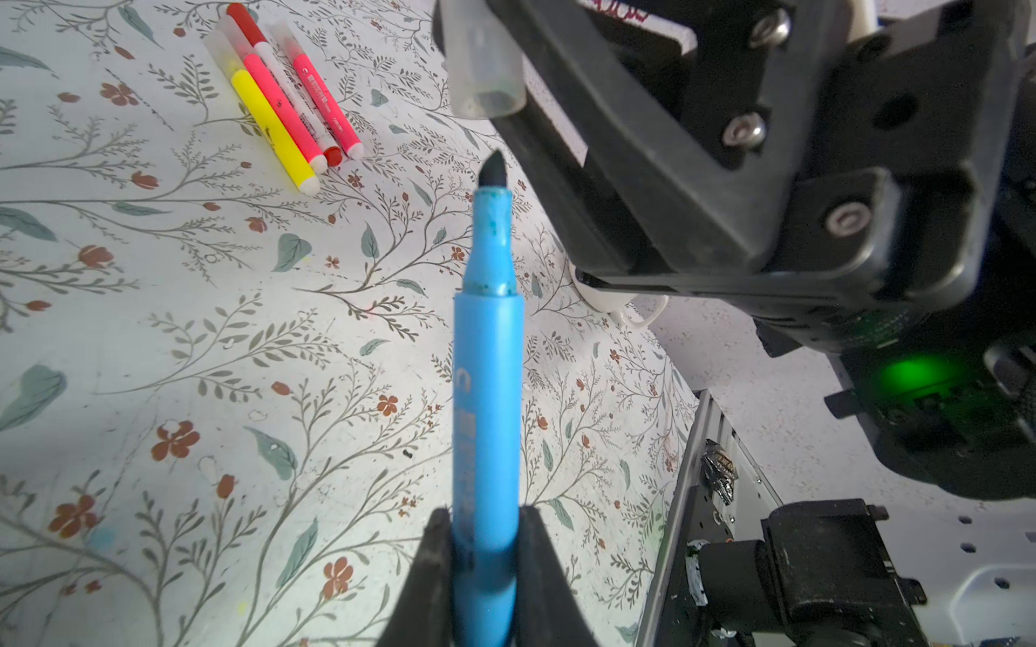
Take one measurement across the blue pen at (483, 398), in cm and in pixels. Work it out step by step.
Real span ≈ 1.3 cm
Endpoints: (454, 398), (521, 399)
Apparent span = sqrt((521 - 454)^2 + (399 - 398)^2) = 67 px
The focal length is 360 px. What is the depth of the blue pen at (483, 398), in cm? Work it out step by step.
Distance from the camera = focal length * real span / apparent span = 360 * 1.3 / 67 = 7.0 cm
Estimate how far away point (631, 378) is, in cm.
45.3
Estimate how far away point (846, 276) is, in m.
0.07
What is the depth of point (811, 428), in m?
0.53
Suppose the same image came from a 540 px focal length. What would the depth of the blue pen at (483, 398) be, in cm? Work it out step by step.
Distance from the camera = focal length * real span / apparent span = 540 * 1.3 / 67 = 10.5 cm
